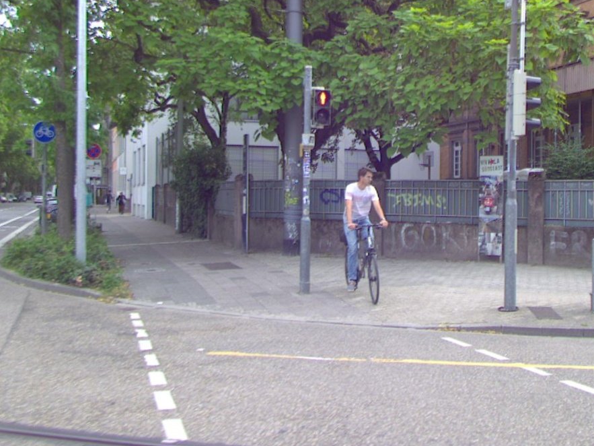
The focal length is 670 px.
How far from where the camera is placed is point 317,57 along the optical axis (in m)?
14.8

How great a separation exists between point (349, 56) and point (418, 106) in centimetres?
293

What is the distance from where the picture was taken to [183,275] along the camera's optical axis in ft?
41.9

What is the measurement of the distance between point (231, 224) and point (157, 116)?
47.2 ft

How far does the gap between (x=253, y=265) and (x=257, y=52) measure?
14.6 feet

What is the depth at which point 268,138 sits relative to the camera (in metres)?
15.1

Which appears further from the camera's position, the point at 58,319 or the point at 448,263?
the point at 448,263

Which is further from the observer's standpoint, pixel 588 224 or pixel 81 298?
pixel 588 224

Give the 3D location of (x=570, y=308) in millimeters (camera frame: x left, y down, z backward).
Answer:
(-3738, 1130, -8906)

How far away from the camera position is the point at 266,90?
47.5ft

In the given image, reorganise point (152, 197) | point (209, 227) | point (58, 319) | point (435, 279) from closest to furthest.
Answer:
point (58, 319)
point (435, 279)
point (209, 227)
point (152, 197)

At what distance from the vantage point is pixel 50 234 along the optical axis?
15.4 m

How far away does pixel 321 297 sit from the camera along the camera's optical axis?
406 inches

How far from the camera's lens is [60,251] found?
45.8ft

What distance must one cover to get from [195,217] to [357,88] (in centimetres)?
957

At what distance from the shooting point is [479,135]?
12740mm

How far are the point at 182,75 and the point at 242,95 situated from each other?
58.3 inches

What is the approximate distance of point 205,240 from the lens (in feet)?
67.9

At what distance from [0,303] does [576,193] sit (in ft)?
34.6

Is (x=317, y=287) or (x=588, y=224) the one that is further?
(x=588, y=224)

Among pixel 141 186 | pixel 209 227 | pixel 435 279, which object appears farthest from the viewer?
pixel 141 186

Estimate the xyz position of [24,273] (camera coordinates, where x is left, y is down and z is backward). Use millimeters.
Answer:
(5063, 887, -12970)

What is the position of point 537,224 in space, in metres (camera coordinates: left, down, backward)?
(-4.98, 0.04, -13.47)
